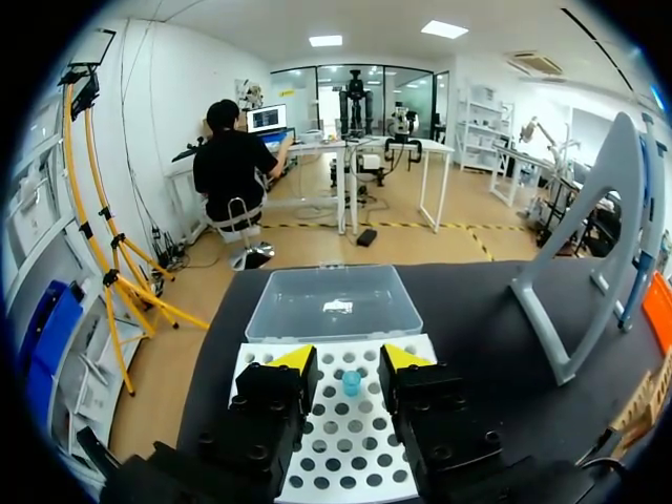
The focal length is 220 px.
### Calculate the distance from point (382, 139) to the white perforated tip tray at (348, 441). Report lengths in feet. Number only.
5.8

### Is it more than 0.5 feet from the camera to the white perforated tip tray at (348, 441)?
nope

### How big is the depth gap between point (502, 116) and point (382, 139) in feet? Number only.
4.7

### Length of the straight line joining point (310, 217) and point (502, 116) in feet? Number only.
14.5

### Kindly provide the distance between point (259, 133) and point (462, 229). Report lengths in feet. Number only.
6.5

